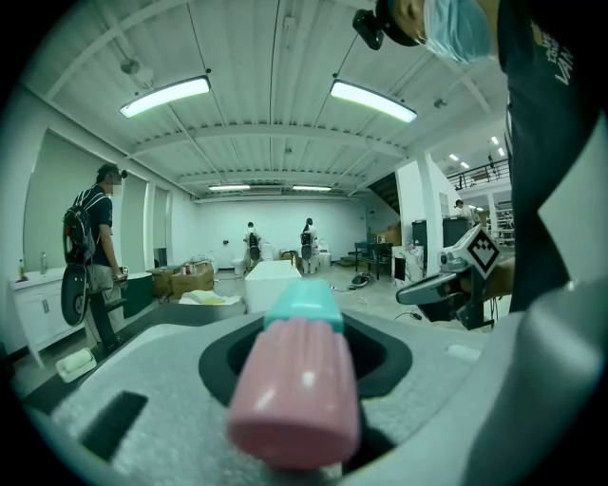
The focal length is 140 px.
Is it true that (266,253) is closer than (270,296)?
No

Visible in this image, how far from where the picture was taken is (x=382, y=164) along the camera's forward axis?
10.645ft

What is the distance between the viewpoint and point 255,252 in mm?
4308

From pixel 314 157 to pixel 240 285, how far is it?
3567 mm

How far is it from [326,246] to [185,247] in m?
4.997

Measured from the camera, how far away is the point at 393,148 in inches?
96.43

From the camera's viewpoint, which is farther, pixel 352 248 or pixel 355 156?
pixel 352 248

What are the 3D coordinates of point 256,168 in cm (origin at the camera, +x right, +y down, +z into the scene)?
(-126.9, -191.2, 345.3)

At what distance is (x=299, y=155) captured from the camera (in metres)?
3.005

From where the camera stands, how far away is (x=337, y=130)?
2.167 meters

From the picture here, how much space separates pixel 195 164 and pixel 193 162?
0.286 feet

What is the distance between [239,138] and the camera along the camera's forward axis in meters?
2.199

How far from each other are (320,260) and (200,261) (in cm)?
365.5

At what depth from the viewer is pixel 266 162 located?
322.7cm

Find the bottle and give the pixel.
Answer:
(295, 389)

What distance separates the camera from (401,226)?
10.706 ft

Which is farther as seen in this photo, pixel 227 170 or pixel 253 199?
pixel 253 199

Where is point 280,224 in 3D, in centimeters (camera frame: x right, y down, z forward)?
(-86.8, -60.5, 524.7)
